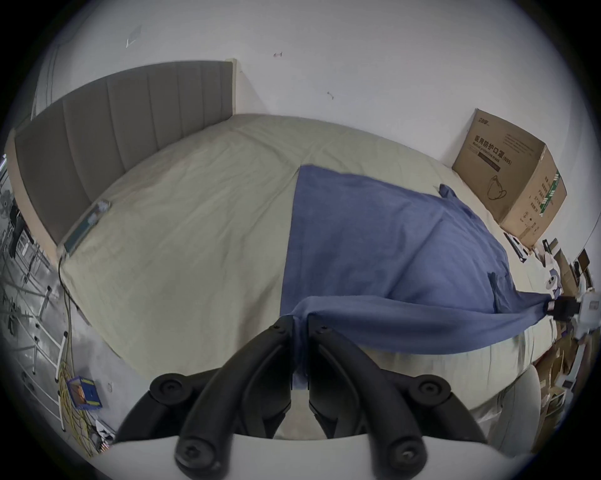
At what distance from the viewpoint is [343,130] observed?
77.0cm

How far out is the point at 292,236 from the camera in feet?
0.840

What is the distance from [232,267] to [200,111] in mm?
837

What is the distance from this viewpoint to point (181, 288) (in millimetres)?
181

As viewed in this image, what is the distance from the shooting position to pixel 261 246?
0.238m

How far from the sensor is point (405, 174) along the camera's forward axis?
0.500 metres

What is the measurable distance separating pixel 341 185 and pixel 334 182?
1.7cm

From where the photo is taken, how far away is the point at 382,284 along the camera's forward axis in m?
0.211

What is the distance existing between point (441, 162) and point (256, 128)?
3.823ft

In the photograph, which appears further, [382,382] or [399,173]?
[399,173]

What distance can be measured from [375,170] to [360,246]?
32.5 cm

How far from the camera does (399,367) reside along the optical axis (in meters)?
0.147

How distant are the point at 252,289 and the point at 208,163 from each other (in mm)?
365

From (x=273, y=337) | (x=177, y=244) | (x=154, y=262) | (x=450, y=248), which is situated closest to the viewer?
(x=273, y=337)

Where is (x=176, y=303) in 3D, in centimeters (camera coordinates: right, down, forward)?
(-14.5, 7.4, 16.8)

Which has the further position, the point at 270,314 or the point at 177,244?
the point at 177,244

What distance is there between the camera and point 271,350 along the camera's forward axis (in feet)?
0.227

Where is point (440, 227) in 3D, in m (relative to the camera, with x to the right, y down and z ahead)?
(0.326, -0.032, 0.332)

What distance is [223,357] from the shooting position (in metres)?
0.141

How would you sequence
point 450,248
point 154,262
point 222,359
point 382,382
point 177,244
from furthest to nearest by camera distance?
point 450,248 → point 177,244 → point 154,262 → point 222,359 → point 382,382

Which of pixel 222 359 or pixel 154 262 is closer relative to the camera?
pixel 222 359

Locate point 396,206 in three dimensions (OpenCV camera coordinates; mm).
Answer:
(211, -75, 351)

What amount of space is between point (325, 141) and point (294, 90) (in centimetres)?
56.3
